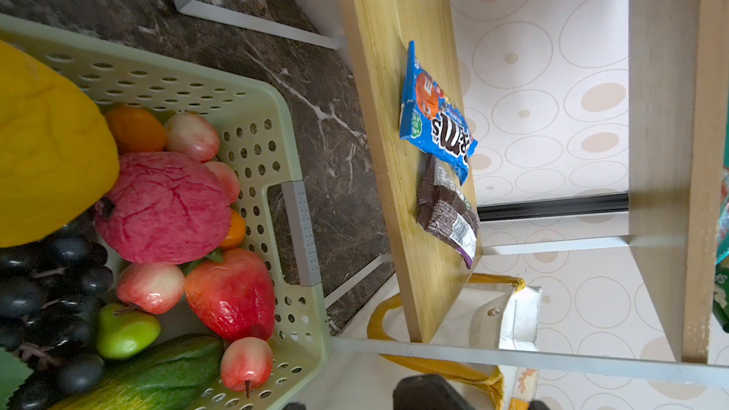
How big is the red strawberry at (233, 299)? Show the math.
Real size ~ 5.8 cm
Edges: (216, 262), (251, 336)
Size in the image = sqrt((251 - 216)**2 + (336 - 262)**2) = 82 px
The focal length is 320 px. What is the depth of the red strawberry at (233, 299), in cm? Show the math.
Distance = focal length * real size / size in the image = 320 * 5.8 / 82 = 22.6 cm
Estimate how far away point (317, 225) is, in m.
0.376
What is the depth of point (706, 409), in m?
0.568
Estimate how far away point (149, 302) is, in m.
0.198
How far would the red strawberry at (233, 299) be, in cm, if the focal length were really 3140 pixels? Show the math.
Distance = focal length * real size / size in the image = 3140 * 5.8 / 82 = 222.1 cm
